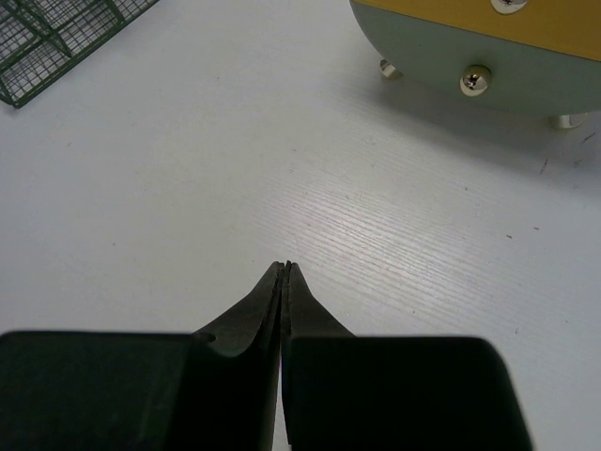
**Estimate the real-world distance between the surface at 284,300 and the surface at 153,215.
A) 2087 mm
B) 1096 mm
C) 302 mm
D) 576 mm**
C) 302 mm

**the depth at the surface at 200,136?
A) 638 mm
B) 383 mm**
B) 383 mm

**What distance is the surface at 509,305 from the camera at?
A) 67 mm
B) 136 mm
C) 274 mm
D) 33 mm**
C) 274 mm

**Given 74 mm, is the surface at 284,300 nearer the camera than that?
A) Yes
B) No**
B) No

**From the camera, how far is the surface at 280,215?
A) 339 mm
B) 227 mm
C) 506 mm**
A) 339 mm

**From this vantage point, how far off is the surface at 153,215?
A) 723 mm
B) 367 mm**
B) 367 mm

